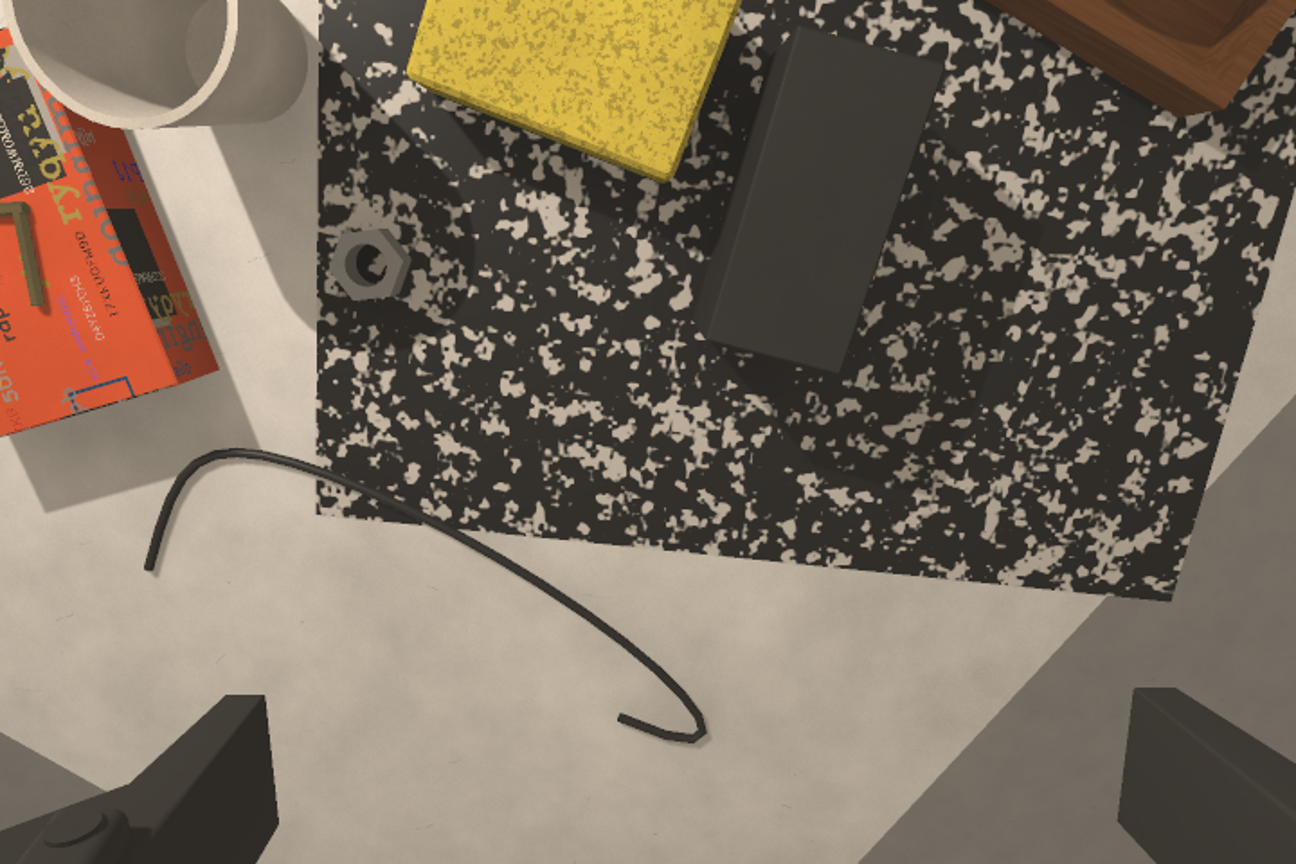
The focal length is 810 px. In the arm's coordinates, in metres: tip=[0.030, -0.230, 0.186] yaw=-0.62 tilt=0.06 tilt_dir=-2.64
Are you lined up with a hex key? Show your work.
Hex key: at (24, 242)
Going straight down, the gripper lands at: (644, 381)
Error right in the picture: about -0.224 m
Error up in the picture: about 0.060 m
Picture right, in the arm's axes = (cos(yaw), sin(yaw)) = (cos(-0.62), sin(-0.62)) = (0.814, -0.581)
Picture up, in the arm's axes = (-sin(yaw), cos(yaw)) = (0.581, 0.814)
Move = error right * picture right + error up * picture up = -0.224 * (0.814, -0.581) + 0.060 * (0.581, 0.814) = (-0.147, 0.179) m
Goal = tip + move = (0.030, -0.230) + (-0.147, 0.179) = (-0.117, -0.051) m
Distance to move = sqrt((-0.147)^2 + 0.179^2) = 0.232 m
Lined up (within 0.02 m)? 0.232 >= 0.02, so no
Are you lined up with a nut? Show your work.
Nut: at (350, 272)
Going straight down, the gripper lands at: (644, 381)
Error right in the picture: about -0.116 m
Error up in the picture: about 0.047 m
Picture right, in the arm's axes = (cos(yaw), sin(yaw)) = (cos(-0.62), sin(-0.62)) = (0.814, -0.581)
Picture up, in the arm's axes = (-sin(yaw), cos(yaw)) = (0.581, 0.814)
Move = error right * picture right + error up * picture up = -0.116 * (0.814, -0.581) + 0.047 * (0.581, 0.814) = (-0.067, 0.106) m
Goal = tip + move = (0.030, -0.230) + (-0.067, 0.106) = (-0.037, -0.124) m
Distance to move = sqrt((-0.067)^2 + 0.106^2) = 0.125 m
Lined up (within 0.02 m)? 0.125 >= 0.02, so no
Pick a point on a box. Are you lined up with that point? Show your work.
Box: at (814, 197)
Going straight down, the gripper lands at: (644, 381)
Error right in the picture: about 0.052 m
Error up in the picture: about 0.070 m
Picture right, in the arm's axes = (cos(yaw), sin(yaw)) = (cos(-0.62), sin(-0.62)) = (0.814, -0.581)
Picture up, in the arm's axes = (-sin(yaw), cos(yaw)) = (0.581, 0.814)
Move = error right * picture right + error up * picture up = 0.052 * (0.814, -0.581) + 0.070 * (0.581, 0.814) = (0.083, 0.027) m
Goal = tip + move = (0.030, -0.230) + (0.083, 0.027) = (0.113, -0.203) m
Distance to move = sqrt(0.083^2 + 0.027^2) = 0.087 m
Lined up (within 0.02 m)? 0.087 >= 0.02, so no
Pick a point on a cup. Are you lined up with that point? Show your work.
Cup: at (162, 58)
Going straight down, the gripper lands at: (644, 381)
Error right in the picture: about -0.174 m
Error up in the picture: about 0.124 m
Picture right, in the arm's axes = (cos(yaw), sin(yaw)) = (cos(-0.62), sin(-0.62)) = (0.814, -0.581)
Picture up, in the arm's axes = (-sin(yaw), cos(yaw)) = (0.581, 0.814)
Move = error right * picture right + error up * picture up = -0.174 * (0.814, -0.581) + 0.124 * (0.581, 0.814) = (-0.070, 0.202) m
Goal = tip + move = (0.030, -0.230) + (-0.070, 0.202) = (-0.040, -0.028) m
Distance to move = sqrt((-0.070)^2 + 0.202^2) = 0.214 m
Lined up (within 0.02 m)? 0.214 >= 0.02, so no
